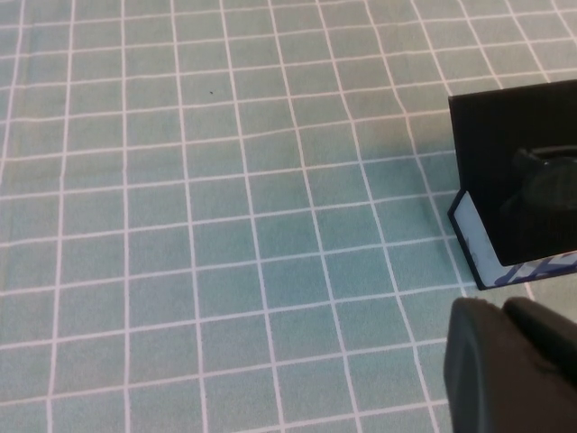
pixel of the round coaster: no round coaster in view
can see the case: yes
